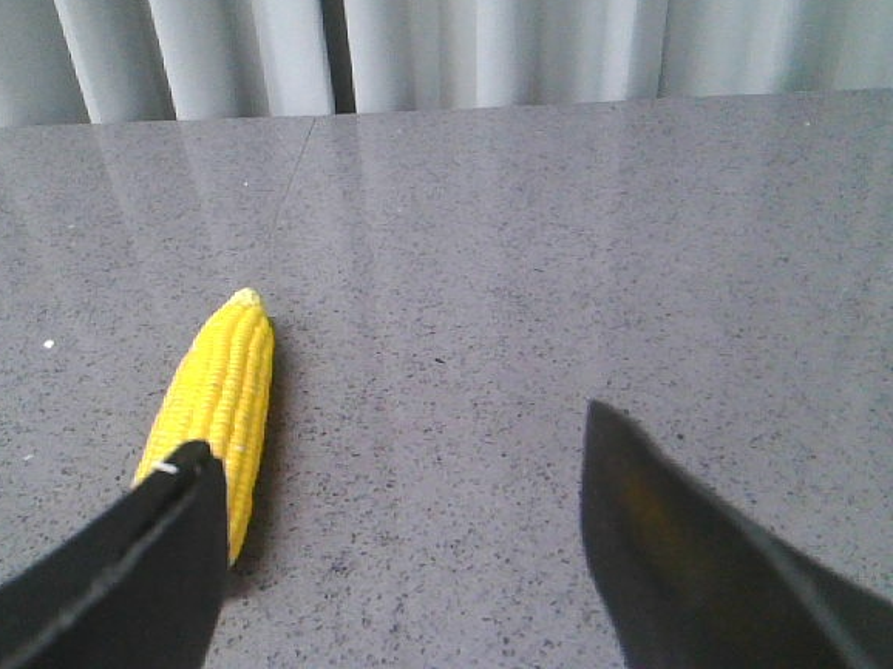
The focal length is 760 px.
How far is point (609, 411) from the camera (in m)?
0.117
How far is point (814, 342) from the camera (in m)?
0.410
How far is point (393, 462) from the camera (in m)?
0.360
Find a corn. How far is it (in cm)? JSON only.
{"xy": [215, 402], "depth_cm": 33.5}
